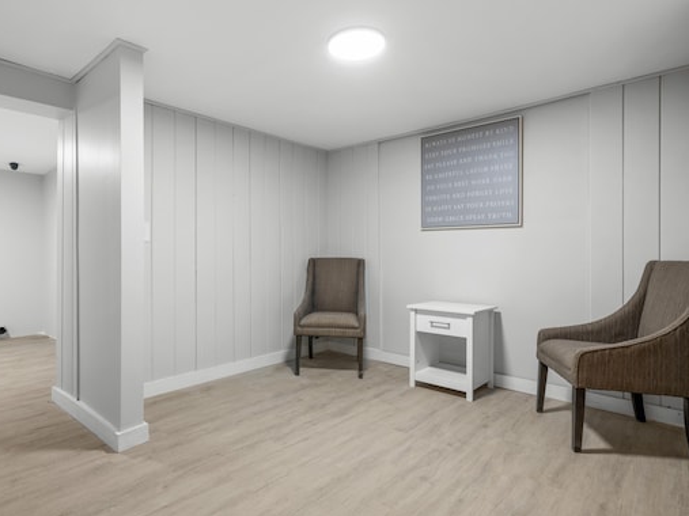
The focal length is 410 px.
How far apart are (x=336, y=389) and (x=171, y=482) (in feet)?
5.24

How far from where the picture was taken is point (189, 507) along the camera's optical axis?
170cm

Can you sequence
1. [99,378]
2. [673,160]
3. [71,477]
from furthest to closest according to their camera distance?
[673,160] > [99,378] > [71,477]

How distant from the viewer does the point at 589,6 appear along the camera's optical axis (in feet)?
6.61

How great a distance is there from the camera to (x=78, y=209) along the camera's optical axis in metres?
2.55

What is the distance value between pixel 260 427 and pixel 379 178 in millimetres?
2651

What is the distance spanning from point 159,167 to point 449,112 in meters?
2.37

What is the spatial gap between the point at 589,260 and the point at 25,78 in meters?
3.94

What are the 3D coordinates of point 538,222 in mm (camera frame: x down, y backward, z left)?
(-276, -3272, -1474)

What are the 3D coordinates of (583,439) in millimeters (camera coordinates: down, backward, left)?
(1053, -2504, -1374)

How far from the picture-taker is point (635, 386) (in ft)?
7.36

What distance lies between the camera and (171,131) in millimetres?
3151

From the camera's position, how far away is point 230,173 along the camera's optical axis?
11.8 feet

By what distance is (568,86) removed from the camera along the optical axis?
2.94m

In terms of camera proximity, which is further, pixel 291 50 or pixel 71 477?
pixel 291 50

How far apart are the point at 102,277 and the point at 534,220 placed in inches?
121

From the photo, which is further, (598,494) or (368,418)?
(368,418)

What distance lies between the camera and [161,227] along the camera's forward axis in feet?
10.1

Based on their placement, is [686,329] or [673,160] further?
[673,160]

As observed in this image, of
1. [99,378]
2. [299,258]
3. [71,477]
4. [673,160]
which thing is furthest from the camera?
[299,258]

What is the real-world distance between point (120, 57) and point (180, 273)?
1636 millimetres

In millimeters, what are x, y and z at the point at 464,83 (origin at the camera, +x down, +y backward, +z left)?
(-1191, -2857, -803)

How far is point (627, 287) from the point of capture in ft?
9.56
